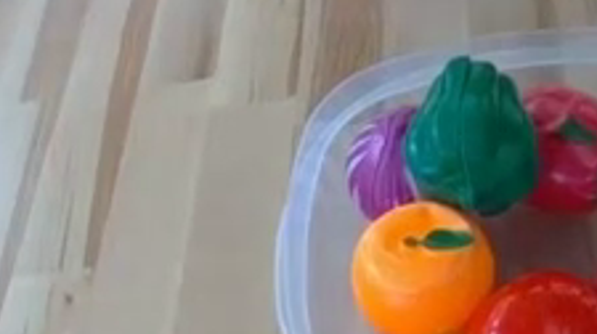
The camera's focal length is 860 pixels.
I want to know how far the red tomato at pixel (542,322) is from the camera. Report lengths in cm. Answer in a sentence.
Seen from the camera, the red tomato at pixel (542,322) lies at a depth of 27.6 centimeters.
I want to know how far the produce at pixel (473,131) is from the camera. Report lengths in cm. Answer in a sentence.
Seen from the camera, the produce at pixel (473,131) lies at a depth of 29.1 centimeters.
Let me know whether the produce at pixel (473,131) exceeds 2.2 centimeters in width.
yes
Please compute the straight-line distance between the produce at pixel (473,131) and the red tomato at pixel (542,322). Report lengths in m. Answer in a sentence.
The actual distance between the produce at pixel (473,131) and the red tomato at pixel (542,322) is close to 0.069 meters.
